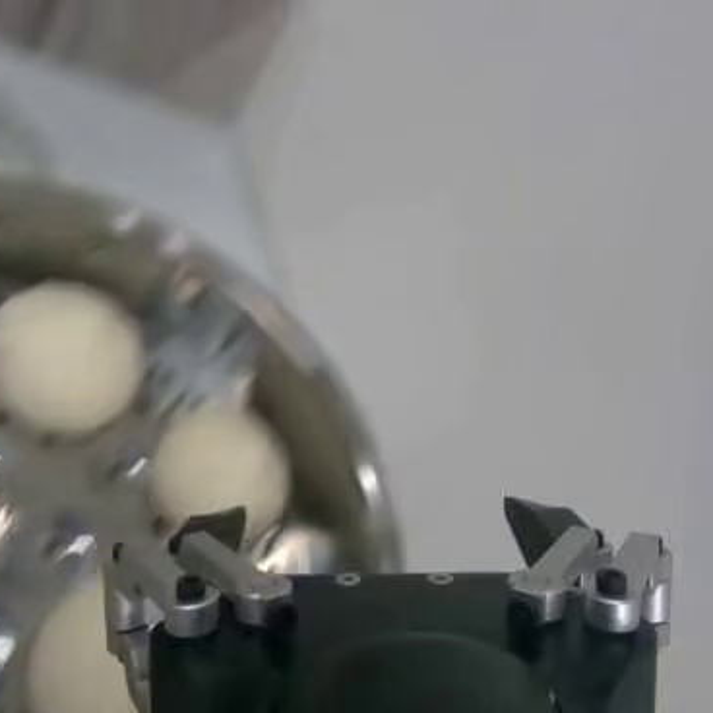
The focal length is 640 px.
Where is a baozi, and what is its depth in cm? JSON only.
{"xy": [61, 355], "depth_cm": 29.7}
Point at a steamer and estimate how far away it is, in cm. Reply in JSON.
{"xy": [309, 419], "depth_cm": 37.2}
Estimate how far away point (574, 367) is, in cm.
46.3
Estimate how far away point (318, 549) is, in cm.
35.2
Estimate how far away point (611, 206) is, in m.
0.454
